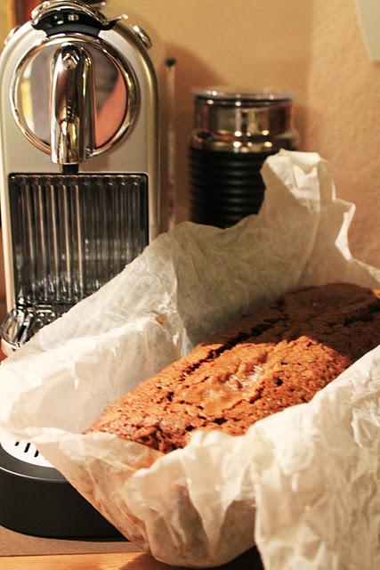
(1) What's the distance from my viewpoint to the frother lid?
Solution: About 113.1 centimetres.
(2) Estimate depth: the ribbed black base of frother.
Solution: About 112.8 centimetres.
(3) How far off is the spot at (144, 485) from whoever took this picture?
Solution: About 79.1 centimetres.
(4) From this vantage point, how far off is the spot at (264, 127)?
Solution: About 111.2 centimetres.
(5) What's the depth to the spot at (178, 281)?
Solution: About 97.7 centimetres.
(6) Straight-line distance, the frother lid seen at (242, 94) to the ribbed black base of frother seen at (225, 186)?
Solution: About 8.8 centimetres.
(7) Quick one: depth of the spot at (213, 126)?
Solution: About 112.2 centimetres.
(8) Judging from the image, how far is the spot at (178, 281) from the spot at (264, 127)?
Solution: About 21.1 centimetres.
